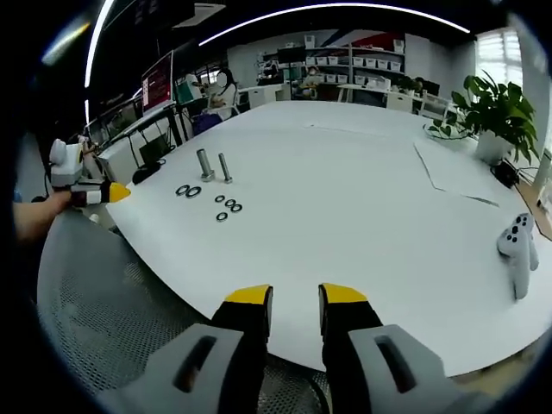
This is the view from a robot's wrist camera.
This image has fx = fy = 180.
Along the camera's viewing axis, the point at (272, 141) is 19.1 inches out.
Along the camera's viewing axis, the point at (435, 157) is 14.5 inches out.
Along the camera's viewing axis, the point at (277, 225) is 9.6 inches out.
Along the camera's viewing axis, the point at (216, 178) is 14.3 inches out.
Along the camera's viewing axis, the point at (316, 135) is 19.5 inches out.
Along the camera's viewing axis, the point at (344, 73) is 155.7 inches out.
